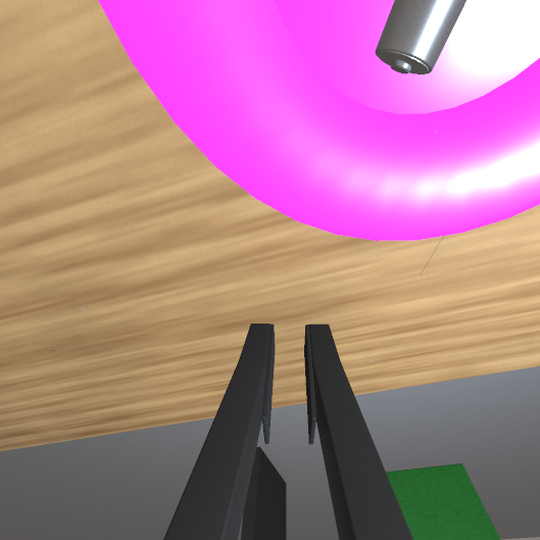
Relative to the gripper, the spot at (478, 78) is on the right.
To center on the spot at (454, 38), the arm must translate right.
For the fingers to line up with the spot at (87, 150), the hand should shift 0.065 m to the left.
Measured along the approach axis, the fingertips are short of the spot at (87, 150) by 0.007 m.
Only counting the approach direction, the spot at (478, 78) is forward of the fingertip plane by 0.006 m.
